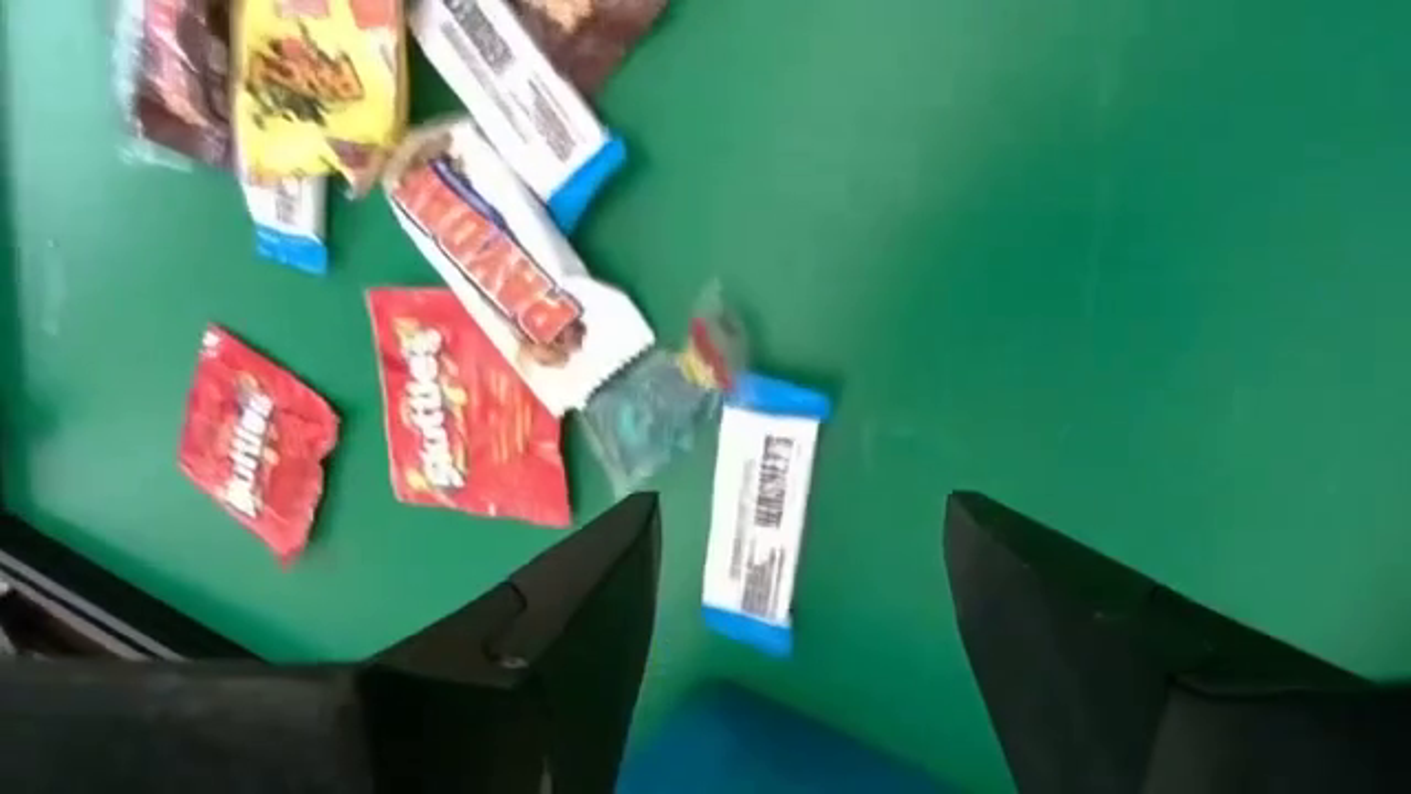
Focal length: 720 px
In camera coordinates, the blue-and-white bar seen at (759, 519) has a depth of 23 cm.
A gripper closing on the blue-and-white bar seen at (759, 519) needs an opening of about 3 cm.
